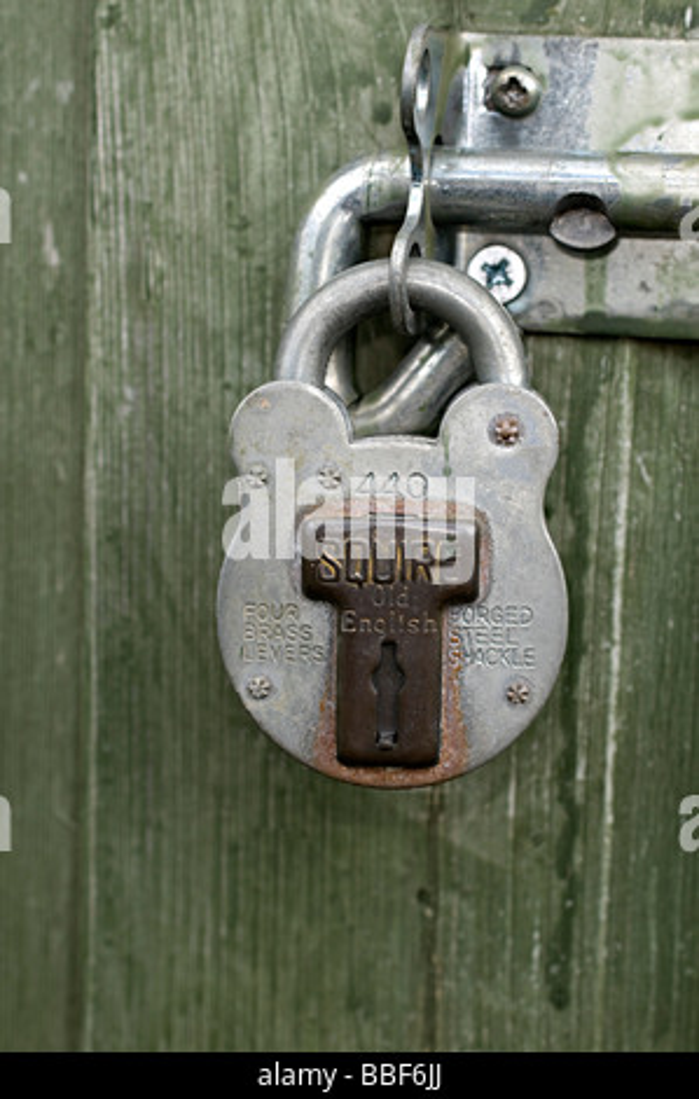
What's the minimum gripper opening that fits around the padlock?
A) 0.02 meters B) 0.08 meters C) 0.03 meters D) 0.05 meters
D

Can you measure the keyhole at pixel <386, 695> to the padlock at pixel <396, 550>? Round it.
0.02 meters.

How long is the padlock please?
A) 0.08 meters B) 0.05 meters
A

